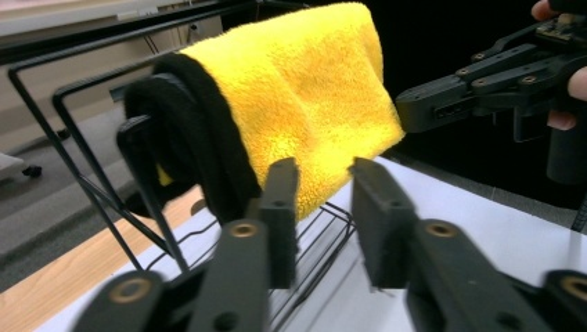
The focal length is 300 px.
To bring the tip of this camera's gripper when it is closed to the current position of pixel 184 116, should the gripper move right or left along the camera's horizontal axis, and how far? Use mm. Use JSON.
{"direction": "left", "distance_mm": 51}

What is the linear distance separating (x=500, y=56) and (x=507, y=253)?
28.3 cm

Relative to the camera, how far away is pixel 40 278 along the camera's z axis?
14.51 inches

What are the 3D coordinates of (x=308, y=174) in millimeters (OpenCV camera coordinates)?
(6, 4, 136)

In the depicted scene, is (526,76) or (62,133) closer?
(526,76)

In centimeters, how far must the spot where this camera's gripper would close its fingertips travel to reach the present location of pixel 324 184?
2.7

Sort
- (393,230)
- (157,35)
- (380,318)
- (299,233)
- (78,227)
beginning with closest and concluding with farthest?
(393,230) < (380,318) < (299,233) < (78,227) < (157,35)

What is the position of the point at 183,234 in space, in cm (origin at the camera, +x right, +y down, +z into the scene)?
(-14.7, 9.1, 39.8)

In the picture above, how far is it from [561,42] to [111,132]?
2038mm

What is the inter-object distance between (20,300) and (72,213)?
1125 mm

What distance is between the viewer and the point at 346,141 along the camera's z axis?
6.28 inches

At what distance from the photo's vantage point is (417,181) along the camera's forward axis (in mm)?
472

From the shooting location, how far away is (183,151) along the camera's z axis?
12.3cm

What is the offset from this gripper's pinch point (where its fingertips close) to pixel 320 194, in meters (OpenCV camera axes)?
(0.003, 0.005, 0.025)

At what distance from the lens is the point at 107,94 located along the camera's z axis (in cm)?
127.9

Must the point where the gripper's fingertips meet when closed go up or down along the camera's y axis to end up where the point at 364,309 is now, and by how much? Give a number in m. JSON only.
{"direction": "down", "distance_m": 0.144}

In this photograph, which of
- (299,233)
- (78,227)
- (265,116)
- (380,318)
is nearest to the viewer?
(265,116)

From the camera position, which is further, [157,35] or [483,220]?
[157,35]

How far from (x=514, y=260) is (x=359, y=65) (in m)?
0.342

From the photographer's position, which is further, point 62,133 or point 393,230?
point 62,133

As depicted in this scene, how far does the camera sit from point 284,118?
134mm

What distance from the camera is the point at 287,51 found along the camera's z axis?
139 mm

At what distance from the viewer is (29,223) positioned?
48.77 inches

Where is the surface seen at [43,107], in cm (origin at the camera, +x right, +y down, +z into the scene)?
(-94.2, -22.3, 112.1)

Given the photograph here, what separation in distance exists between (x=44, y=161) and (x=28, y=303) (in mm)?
1584

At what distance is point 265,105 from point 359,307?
0.271m

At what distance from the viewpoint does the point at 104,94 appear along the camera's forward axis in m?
1.269
